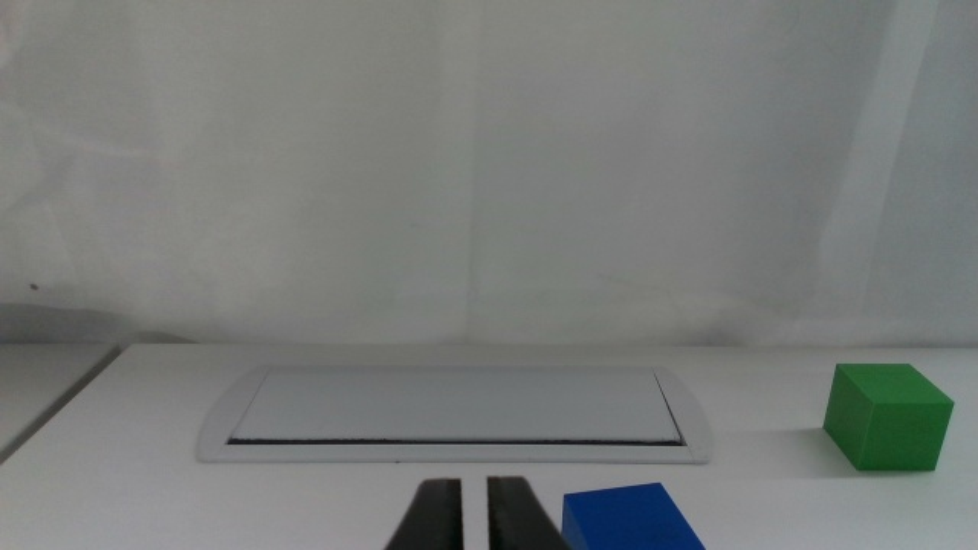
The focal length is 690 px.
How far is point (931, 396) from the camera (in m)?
0.41
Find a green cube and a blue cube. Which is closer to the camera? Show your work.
Green cube: pixel (888, 416), depth ≈ 40.9 cm
Blue cube: pixel (630, 517), depth ≈ 31.4 cm
Depths: 31.4 < 40.9
Closer: blue cube
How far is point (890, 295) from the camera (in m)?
0.57
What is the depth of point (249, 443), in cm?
44.6
